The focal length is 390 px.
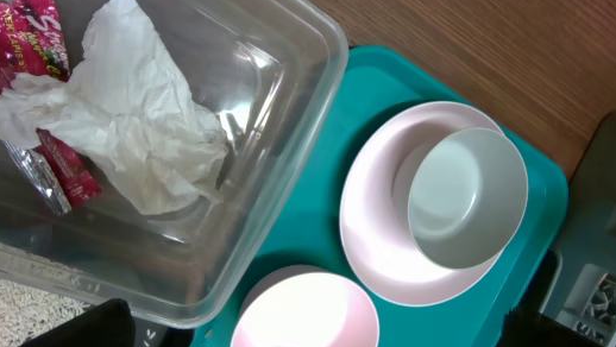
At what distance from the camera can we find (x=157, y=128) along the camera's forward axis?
0.258 meters

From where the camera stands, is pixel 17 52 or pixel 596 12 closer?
pixel 17 52

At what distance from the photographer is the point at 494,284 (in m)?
0.403

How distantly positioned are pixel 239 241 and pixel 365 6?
0.714ft

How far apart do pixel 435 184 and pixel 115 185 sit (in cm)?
26.3

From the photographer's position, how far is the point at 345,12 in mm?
312

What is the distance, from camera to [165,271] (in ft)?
0.966

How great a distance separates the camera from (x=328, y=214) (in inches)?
13.15

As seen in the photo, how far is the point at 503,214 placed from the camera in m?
0.346

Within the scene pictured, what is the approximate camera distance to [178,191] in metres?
0.257

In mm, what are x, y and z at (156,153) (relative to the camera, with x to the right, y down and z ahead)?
(-99, -13, 256)

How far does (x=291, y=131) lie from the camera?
0.225 metres

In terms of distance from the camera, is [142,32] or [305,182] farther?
[305,182]

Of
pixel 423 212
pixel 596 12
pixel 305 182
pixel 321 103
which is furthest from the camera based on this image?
pixel 596 12

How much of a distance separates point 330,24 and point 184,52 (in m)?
0.123

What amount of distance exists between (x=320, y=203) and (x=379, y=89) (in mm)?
109

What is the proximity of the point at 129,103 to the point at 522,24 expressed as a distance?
0.352 meters

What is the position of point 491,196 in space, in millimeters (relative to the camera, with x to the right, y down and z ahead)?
(173, 22, 357)

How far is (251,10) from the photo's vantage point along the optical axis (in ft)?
0.904

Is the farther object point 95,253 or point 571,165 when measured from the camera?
point 571,165

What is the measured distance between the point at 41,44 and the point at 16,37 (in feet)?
0.039

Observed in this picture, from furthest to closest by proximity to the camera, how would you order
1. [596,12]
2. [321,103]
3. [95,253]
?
[596,12] → [95,253] → [321,103]

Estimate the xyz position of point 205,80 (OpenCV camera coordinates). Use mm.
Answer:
(-75, -68, 286)
